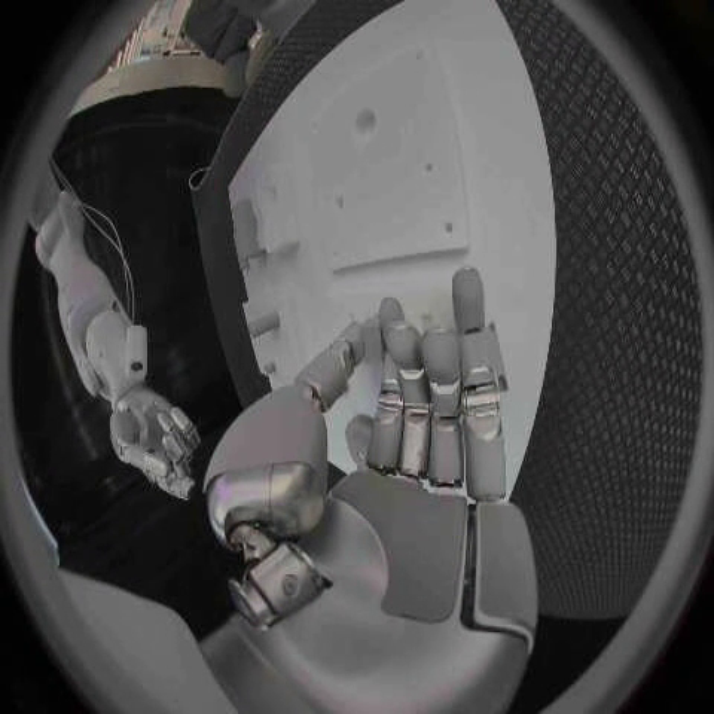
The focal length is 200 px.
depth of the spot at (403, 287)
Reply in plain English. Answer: The distance between the camera and the spot at (403, 287) comes out to 5.2 inches.
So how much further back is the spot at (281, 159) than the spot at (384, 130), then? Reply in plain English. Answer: Seen from the camera, the spot at (281, 159) lies further off than the spot at (384, 130) by about 2.5 inches.
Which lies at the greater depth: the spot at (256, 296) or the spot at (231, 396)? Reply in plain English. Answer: Between the spot at (256, 296) and the spot at (231, 396), the one lying at greater depth is the spot at (231, 396).
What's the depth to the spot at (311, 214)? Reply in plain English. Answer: The spot at (311, 214) has a depth from the camera of 6.3 inches.
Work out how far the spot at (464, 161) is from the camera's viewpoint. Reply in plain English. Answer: The camera sees the spot at (464, 161) at a depth of 3.4 inches.
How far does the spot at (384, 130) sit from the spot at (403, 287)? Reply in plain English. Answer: The real-world distance between the spot at (403, 287) and the spot at (384, 130) is approximately 3.4 inches.
